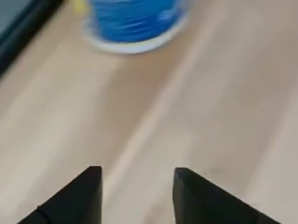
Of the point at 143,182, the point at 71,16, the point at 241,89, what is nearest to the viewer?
the point at 143,182

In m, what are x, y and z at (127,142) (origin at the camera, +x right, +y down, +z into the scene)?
(-0.018, 0.024, 0.274)

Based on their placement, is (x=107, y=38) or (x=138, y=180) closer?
(x=138, y=180)

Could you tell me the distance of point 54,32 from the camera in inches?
13.47

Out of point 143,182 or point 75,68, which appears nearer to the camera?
point 143,182

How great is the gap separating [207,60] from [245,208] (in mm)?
238

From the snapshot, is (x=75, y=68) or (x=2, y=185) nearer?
(x=2, y=185)

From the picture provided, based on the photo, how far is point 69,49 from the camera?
0.329 metres

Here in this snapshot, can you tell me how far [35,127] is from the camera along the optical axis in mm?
289

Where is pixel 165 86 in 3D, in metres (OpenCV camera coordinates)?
(0.012, -0.021, 0.297)

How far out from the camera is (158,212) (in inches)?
9.60

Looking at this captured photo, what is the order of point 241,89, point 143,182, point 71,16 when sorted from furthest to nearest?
point 71,16, point 241,89, point 143,182

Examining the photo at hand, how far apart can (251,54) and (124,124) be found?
0.122 metres

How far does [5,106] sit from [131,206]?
0.150 m

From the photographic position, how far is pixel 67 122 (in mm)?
289

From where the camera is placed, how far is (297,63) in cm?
29.6

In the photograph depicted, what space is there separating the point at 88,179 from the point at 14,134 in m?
0.218

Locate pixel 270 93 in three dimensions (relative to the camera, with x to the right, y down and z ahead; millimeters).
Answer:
(93, -14, 285)

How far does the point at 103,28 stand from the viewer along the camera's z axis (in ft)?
0.960

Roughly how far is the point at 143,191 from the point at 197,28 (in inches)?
6.23

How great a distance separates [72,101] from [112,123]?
0.141 feet

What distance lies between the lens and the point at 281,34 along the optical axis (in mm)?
312

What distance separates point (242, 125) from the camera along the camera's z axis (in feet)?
0.895
